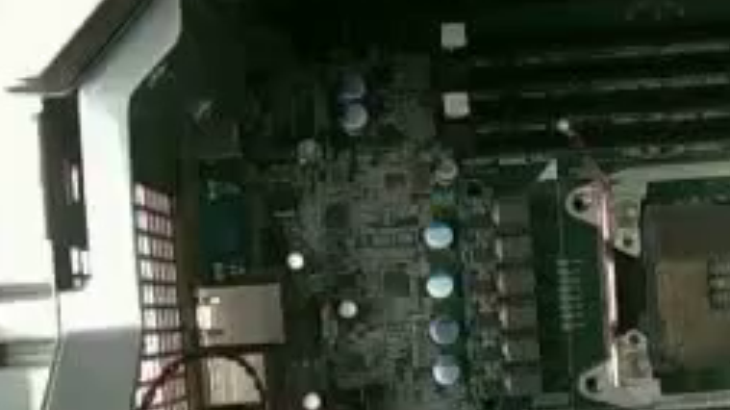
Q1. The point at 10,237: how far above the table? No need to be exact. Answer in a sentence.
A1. The point at 10,237 is 0 in above the table.

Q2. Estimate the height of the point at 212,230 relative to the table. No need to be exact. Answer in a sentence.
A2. Relative to the table, the height of the point at 212,230 is 1 in.

